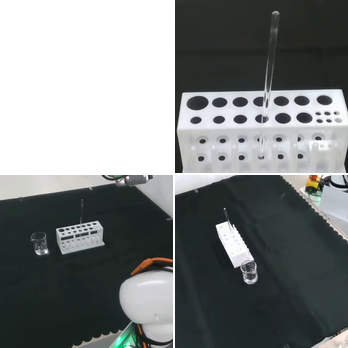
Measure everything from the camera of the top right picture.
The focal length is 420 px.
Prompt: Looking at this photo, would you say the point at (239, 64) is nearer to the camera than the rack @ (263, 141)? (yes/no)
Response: no

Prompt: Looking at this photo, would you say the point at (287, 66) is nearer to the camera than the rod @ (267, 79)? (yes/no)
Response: no

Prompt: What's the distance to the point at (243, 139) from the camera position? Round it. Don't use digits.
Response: fifty-six centimetres

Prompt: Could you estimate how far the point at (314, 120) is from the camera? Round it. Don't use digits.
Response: fifty-six centimetres

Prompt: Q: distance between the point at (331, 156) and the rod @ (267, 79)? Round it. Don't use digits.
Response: fifteen centimetres

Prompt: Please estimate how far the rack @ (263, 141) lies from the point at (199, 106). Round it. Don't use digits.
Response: ten centimetres

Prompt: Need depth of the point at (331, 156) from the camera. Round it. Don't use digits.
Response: fifty-eight centimetres

